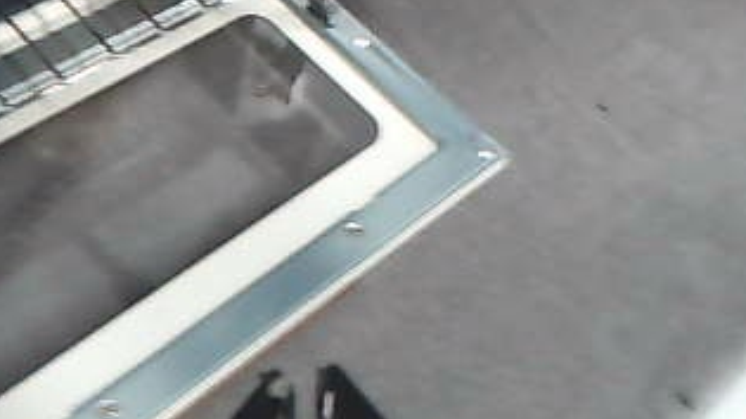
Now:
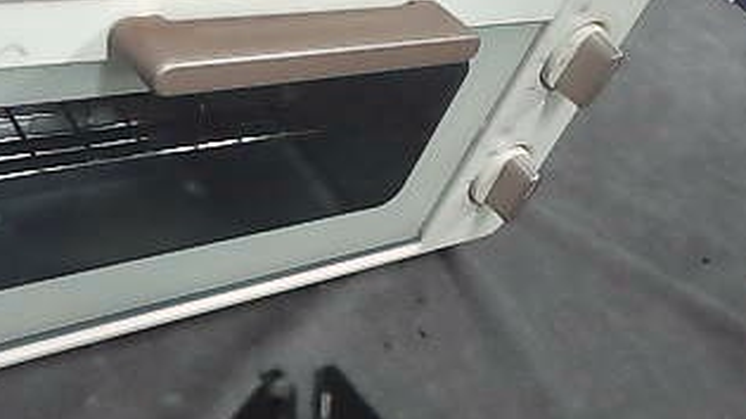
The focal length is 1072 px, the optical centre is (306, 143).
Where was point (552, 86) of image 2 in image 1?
out of view
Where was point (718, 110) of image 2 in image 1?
out of view
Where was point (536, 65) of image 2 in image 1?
out of view
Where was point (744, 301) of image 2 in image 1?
out of view
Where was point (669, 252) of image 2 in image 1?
out of view
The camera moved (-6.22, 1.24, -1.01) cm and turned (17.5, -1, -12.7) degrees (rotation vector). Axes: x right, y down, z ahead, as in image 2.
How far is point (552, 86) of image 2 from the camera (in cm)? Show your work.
Match in image 1: out of view, so can't triangulate
Depth ≈ 48.4 cm
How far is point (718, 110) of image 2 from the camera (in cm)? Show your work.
Match in image 1: out of view, so can't triangulate
Depth ≈ 86.3 cm
